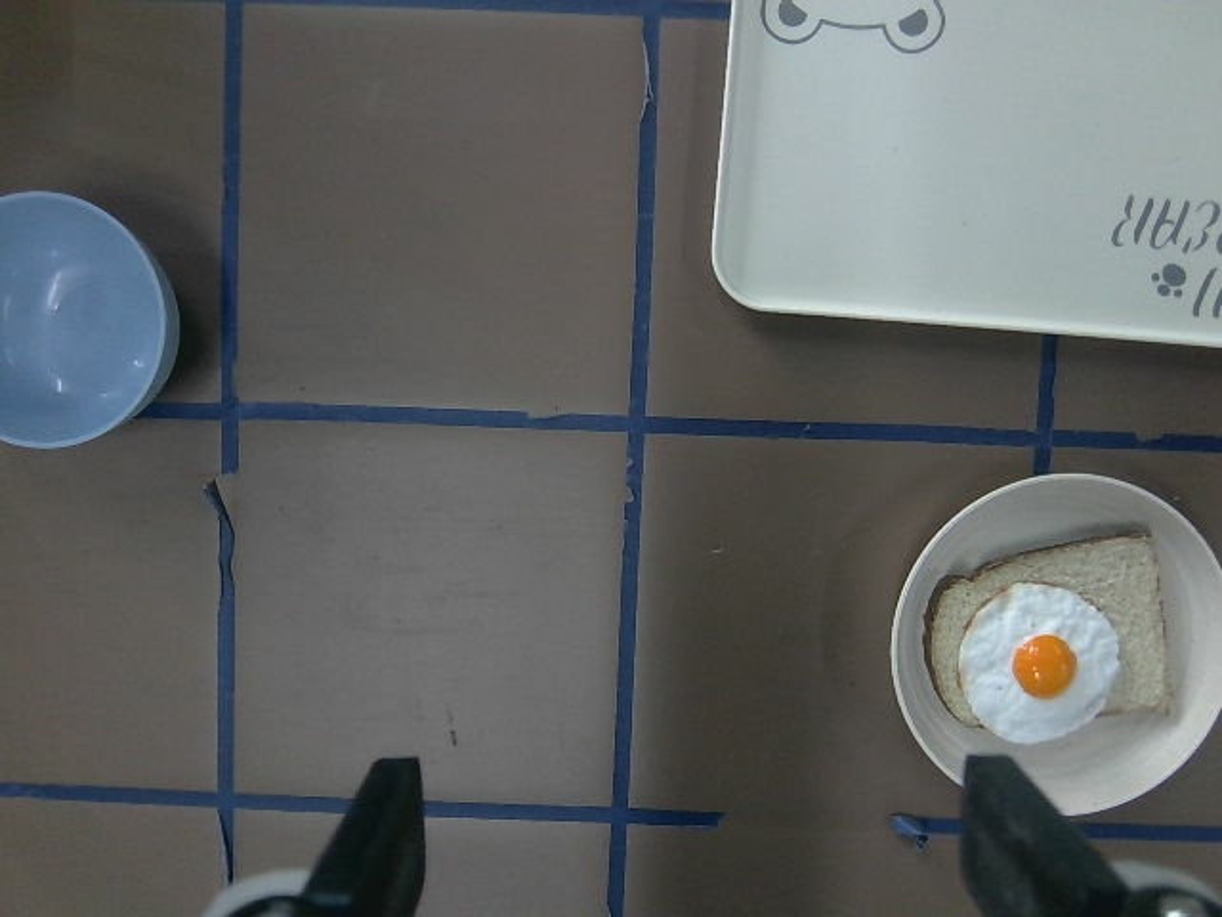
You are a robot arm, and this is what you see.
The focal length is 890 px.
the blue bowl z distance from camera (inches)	20
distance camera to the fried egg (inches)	20
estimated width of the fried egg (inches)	3
